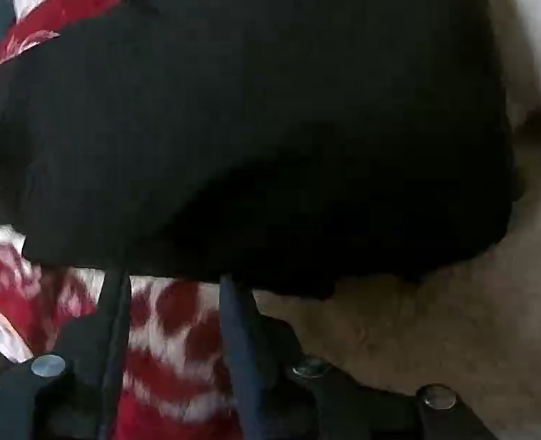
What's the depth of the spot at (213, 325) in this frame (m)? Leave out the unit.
0.193
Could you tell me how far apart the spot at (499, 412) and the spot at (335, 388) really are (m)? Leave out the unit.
0.059
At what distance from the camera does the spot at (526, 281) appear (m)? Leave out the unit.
0.110
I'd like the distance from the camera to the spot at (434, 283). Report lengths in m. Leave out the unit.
0.130
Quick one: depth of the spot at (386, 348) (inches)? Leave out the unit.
5.2
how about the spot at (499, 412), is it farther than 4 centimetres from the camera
yes
